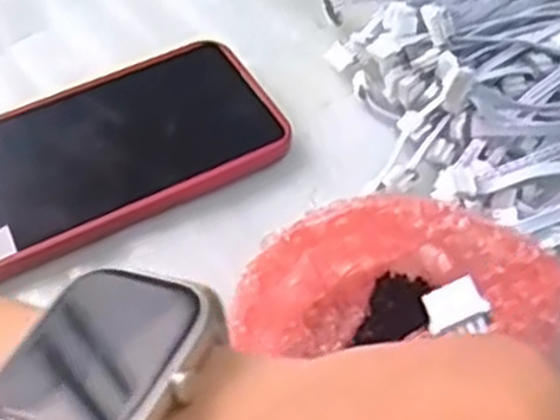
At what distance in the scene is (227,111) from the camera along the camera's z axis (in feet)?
1.336

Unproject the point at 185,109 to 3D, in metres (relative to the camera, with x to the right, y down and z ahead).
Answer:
(-0.044, -0.047, 0.409)

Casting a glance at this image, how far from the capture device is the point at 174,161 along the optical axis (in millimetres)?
388

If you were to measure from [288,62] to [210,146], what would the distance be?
0.082 meters

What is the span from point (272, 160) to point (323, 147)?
0.028m

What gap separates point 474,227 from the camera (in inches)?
12.61

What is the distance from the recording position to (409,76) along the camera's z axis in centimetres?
41.1

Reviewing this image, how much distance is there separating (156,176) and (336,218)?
0.311ft

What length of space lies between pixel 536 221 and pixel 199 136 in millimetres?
150

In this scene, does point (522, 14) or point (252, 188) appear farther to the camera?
point (522, 14)

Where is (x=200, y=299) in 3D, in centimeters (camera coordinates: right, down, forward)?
(-1.7, 2.0, 19.4)

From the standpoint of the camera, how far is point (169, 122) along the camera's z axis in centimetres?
40.2

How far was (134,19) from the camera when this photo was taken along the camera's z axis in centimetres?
47.7

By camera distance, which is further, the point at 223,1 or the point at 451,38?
the point at 223,1

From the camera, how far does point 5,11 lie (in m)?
0.450

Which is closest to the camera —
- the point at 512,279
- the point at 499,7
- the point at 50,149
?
the point at 512,279

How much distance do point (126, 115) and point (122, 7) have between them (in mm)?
97

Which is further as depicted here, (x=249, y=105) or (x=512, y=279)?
(x=249, y=105)

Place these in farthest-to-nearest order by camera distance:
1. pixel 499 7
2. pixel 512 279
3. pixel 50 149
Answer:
pixel 499 7
pixel 50 149
pixel 512 279

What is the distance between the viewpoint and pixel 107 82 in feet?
1.379

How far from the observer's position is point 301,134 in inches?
16.51

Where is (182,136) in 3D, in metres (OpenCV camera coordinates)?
(-0.044, -0.033, 0.397)

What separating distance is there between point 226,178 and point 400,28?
0.359ft
